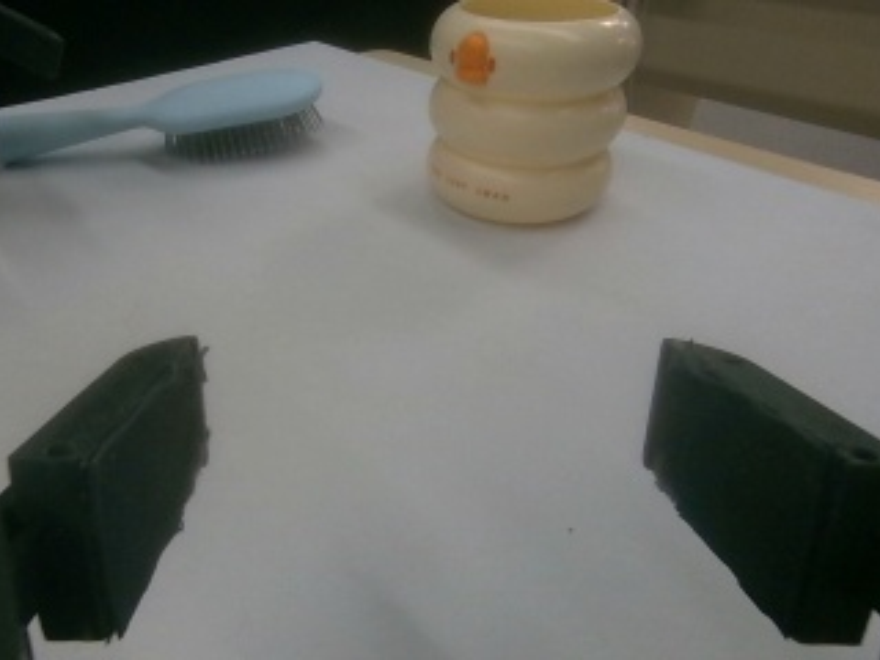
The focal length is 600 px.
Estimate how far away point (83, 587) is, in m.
0.07
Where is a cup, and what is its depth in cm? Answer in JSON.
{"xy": [534, 59], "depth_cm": 27.1}
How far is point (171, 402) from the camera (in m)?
0.08
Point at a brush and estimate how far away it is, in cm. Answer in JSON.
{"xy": [235, 116], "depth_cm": 38.6}
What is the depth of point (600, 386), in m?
0.23
